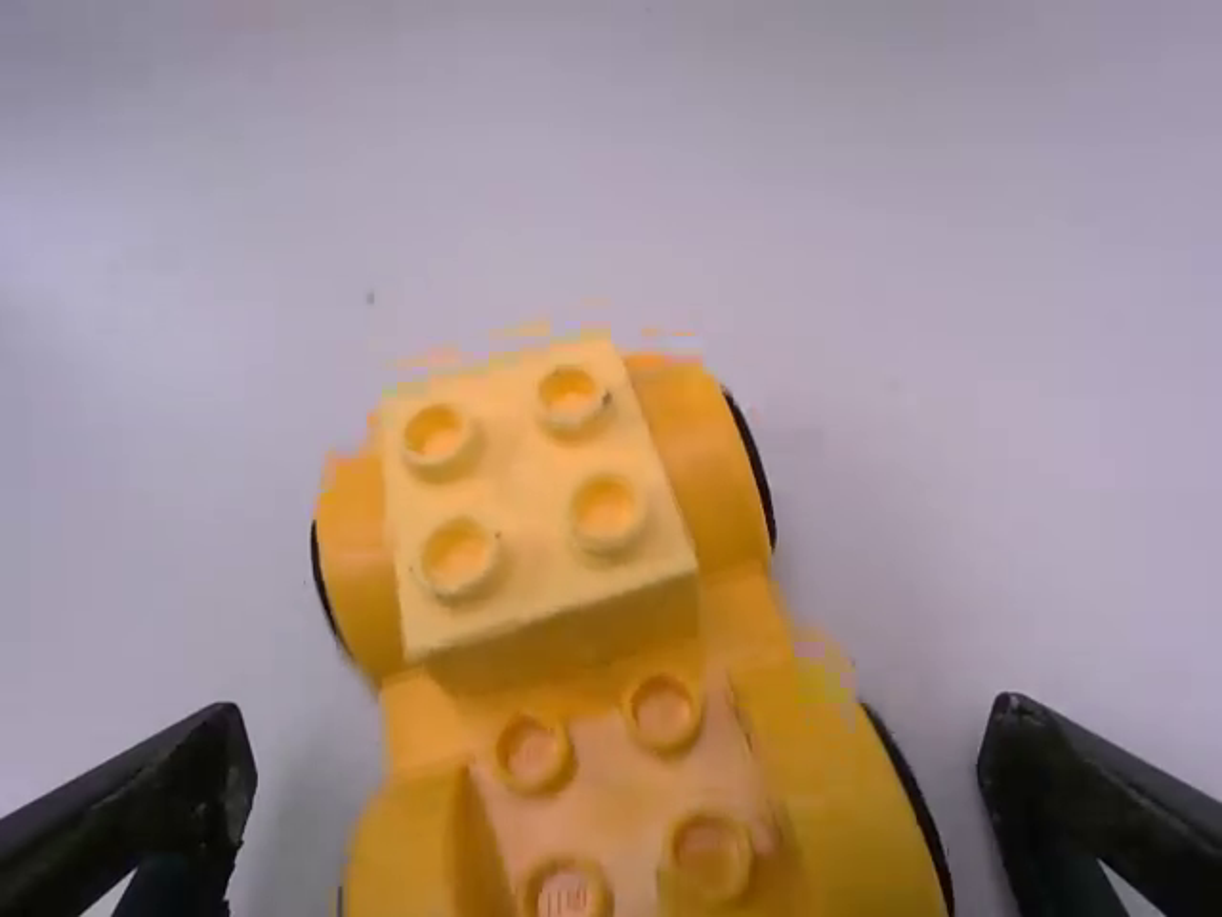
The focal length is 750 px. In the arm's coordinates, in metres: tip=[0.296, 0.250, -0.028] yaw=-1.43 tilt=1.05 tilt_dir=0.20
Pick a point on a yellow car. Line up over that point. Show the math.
Yellow car: pixel (716, 595)
Where the gripper would land: (618, 742)
Offset right in the picture ≈ 0.013 m
Offset up in the picture ≈ 0.015 m
Picture right, in the arm's axes = (cos(yaw), sin(yaw)) = (cos(-1.43), sin(-1.43)) = (0.140, -0.990)
Picture up, in the arm's axes = (-sin(yaw), cos(yaw)) = (0.990, 0.140)
Move = offset right · picture right + offset up · picture up = 0.013 · (0.140, -0.990) + 0.015 · (0.990, 0.140) = (0.017, -0.011) m
New position = tip + move = (0.296, 0.250) + (0.017, -0.011) = (0.313, 0.239) m
Length of the move = √(0.017² + (-0.011)²) = 0.02025 m
Lined up before the move (within 0.02 m)? 0.02025 ≥ 0.02, so no
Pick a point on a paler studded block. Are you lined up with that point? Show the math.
Paler studded block: pixel (526, 497)
Where the gripper would land: (618, 742)
Offset right in the picture ≈ -0.007 m
Offset up in the picture ≈ 0.020 m
Picture right, in the arm's axes = (cos(yaw), sin(yaw)) = (cos(-1.43), sin(-1.43)) = (0.140, -0.990)
Picture up, in the arm's axes = (-sin(yaw), cos(yaw)) = (0.990, 0.140)
Move = offset right · picture right + offset up · picture up = -0.007 · (0.140, -0.990) + 0.020 · (0.990, 0.140) = (0.019, 0.010) m
New position = tip + move = (0.296, 0.250) + (0.019, 0.010) = (0.315, 0.260) m
Length of the move = √(0.019² + 0.010²) = 0.021 m
Lined up (within 0.02 m)? 0.021 ≥ 0.02, so no
